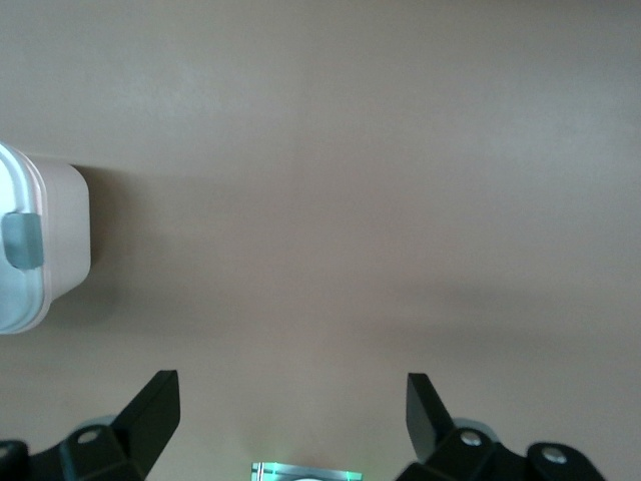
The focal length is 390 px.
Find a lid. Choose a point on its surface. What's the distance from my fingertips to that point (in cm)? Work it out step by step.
Where the fingertips would meet: pixel (297, 383), depth ~ 16.4 cm
Lid: pixel (21, 227), depth ~ 43.7 cm
Ahead = object depth - fingertip depth = 43.7 - 16.4 = 27.3 cm
Right of the fingertips ~ -33.2 cm
Down from the fingertips ~ -7.6 cm
Distance = sqrt(ahead**2 + right**2 + down**2) = sqrt(27.3**2 + (-33.2)**2 + (-7.6)**2) = 43.6 cm
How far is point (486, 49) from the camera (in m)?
0.550
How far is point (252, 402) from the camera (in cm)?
65.6
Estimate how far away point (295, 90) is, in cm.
56.3
